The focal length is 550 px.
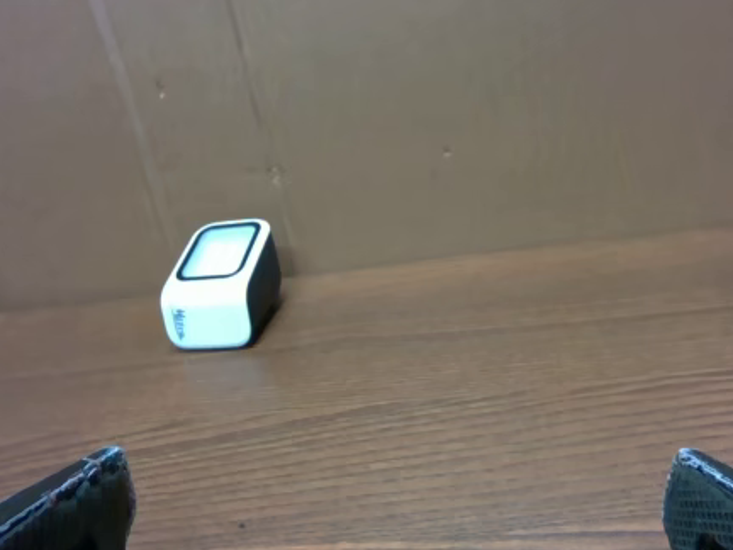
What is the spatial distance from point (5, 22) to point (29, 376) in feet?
1.201

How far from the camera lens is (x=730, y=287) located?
463 millimetres

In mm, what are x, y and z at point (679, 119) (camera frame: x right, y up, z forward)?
(321, 159, 545)

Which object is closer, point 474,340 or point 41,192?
point 474,340

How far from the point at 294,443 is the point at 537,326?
224 mm

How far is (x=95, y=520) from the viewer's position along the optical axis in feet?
0.284

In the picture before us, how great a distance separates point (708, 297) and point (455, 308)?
219 mm

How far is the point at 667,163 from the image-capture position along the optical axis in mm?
564

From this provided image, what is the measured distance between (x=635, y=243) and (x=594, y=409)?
283 mm

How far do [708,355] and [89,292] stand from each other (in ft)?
2.253

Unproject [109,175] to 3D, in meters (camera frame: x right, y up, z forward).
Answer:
(-0.294, 0.114, 0.646)

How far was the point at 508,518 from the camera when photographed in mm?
298

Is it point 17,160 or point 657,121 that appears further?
point 17,160

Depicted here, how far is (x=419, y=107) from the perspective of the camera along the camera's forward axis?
22.53 inches

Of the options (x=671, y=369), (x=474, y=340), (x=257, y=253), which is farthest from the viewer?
(x=257, y=253)

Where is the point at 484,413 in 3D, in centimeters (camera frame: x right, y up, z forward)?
(8.3, -9.6, 38.0)

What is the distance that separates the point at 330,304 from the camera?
0.578 metres

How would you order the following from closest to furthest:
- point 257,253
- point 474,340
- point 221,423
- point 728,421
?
point 728,421 < point 221,423 < point 474,340 < point 257,253

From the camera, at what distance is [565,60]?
53.5 cm

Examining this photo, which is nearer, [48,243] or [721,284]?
[721,284]

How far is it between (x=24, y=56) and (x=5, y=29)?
29mm

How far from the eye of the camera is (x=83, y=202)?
0.664 meters

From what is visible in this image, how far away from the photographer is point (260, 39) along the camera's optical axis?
564 mm
